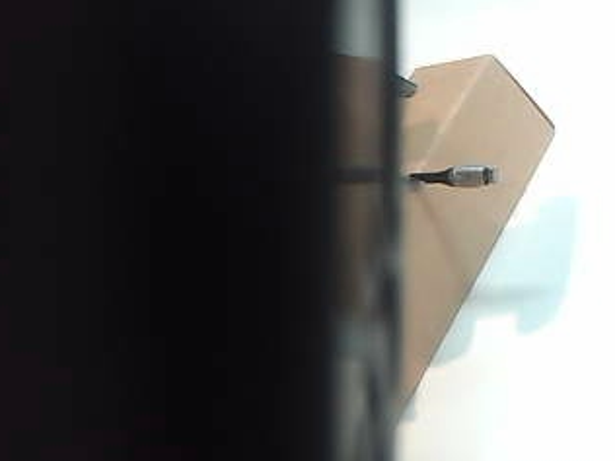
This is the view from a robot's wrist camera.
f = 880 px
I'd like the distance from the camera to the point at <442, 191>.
Looks like 45.3 cm.
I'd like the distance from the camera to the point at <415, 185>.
Looks like 43.8 cm.
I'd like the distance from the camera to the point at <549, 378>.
Looks like 38.6 cm.
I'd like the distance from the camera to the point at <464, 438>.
Looks like 40.2 cm.
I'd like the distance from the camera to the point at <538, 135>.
Looks like 49.0 cm.
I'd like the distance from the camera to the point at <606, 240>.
Looks like 41.4 cm.
